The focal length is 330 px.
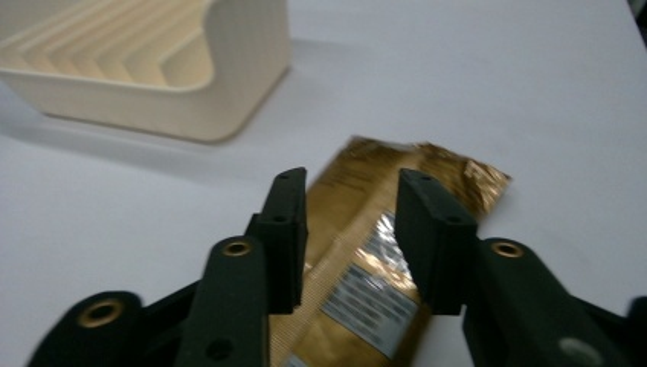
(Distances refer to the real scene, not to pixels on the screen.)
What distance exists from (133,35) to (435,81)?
0.833ft

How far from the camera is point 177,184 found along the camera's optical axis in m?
0.225

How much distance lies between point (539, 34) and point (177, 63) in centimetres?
33.2

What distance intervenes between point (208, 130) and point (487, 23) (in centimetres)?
31.0

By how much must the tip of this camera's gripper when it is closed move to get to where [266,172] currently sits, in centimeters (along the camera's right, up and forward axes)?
(-4.7, 1.4, 11.2)

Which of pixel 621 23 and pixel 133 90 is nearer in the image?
pixel 133 90

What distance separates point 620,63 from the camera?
27.5 centimetres

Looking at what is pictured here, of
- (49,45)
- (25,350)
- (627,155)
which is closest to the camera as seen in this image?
(25,350)

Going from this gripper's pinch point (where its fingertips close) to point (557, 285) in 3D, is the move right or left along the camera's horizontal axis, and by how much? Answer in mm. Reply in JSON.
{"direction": "right", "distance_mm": 33}

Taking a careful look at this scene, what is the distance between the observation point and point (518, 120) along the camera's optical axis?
0.780 ft

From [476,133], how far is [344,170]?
11.0 centimetres

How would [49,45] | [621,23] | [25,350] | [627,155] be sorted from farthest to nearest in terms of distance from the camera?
[621,23]
[49,45]
[627,155]
[25,350]

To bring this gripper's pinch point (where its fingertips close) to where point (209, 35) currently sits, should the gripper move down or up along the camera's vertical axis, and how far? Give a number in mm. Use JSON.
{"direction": "up", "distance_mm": 92}

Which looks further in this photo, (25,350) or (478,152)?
(478,152)

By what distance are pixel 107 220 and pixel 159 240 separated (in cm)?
4.4

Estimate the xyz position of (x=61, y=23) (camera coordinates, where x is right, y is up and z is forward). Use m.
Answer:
(-0.237, 0.145, 0.299)

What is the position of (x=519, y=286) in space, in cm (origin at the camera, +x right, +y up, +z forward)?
(3.5, -1.8, 5.8)

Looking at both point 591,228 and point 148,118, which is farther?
point 148,118

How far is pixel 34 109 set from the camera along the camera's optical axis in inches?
12.49

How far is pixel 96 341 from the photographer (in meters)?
0.050

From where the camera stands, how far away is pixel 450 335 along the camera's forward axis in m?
0.145

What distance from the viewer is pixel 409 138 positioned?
0.235 metres

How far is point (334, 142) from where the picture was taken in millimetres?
238

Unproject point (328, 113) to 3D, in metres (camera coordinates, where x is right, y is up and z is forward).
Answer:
(0.005, 0.055, 0.263)

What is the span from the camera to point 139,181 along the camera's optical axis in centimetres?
23.1

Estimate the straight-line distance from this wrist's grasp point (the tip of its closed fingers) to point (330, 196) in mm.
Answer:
62

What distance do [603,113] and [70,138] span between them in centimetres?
41.2
